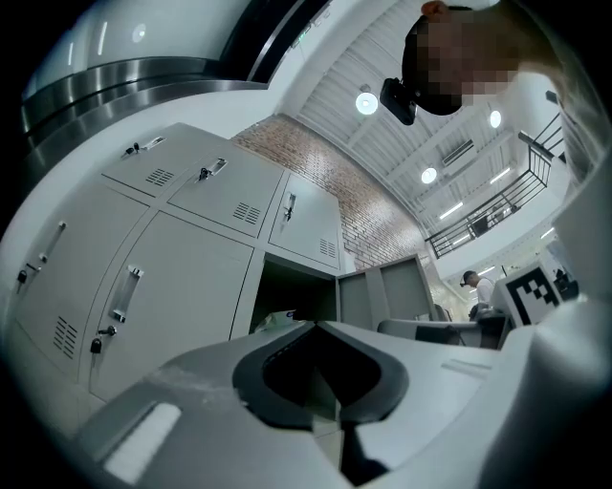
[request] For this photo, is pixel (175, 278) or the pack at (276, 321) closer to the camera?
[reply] Pixel (175, 278)
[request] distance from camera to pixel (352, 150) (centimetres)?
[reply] ~340.9 cm
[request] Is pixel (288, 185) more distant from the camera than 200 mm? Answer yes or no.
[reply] Yes
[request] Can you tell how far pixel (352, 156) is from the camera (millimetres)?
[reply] ~3522 mm
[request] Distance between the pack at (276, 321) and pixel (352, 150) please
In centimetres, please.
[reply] ~434.5 cm
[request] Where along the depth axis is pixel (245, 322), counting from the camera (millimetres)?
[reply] ~260 mm
